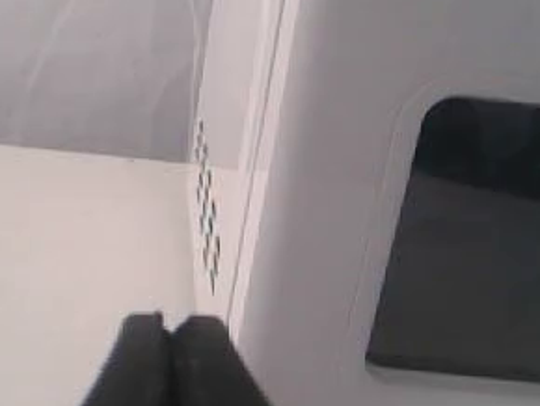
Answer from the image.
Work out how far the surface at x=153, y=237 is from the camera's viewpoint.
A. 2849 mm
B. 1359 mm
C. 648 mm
C

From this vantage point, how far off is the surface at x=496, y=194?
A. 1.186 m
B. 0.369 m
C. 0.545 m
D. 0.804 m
B

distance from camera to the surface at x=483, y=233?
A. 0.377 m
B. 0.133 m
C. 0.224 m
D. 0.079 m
A

